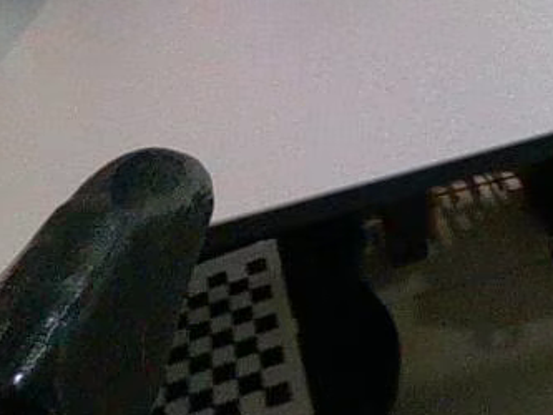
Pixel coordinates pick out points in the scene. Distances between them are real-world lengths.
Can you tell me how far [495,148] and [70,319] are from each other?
303mm

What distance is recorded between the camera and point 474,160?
1.124ft

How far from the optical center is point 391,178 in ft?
1.137

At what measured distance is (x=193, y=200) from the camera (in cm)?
9.6

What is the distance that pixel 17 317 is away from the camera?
0.069 m

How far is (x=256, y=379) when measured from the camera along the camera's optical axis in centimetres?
85.5

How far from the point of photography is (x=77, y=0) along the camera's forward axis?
80.1cm

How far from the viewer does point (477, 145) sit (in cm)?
34.4

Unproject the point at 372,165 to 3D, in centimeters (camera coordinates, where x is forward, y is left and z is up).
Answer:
(35.5, -5.1, 2.2)

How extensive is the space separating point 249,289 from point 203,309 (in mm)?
68

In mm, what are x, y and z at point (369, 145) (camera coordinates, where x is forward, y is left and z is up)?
(371, -51, 34)

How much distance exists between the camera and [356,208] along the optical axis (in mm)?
354

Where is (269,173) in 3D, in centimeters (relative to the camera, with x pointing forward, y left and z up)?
(37.6, 0.3, 1.9)

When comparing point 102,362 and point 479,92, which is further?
point 479,92

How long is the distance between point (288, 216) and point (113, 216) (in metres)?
0.275

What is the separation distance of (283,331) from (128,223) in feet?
2.743

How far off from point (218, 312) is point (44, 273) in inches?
35.84

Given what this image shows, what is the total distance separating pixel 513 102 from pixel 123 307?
0.331 meters

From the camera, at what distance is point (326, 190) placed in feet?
1.144
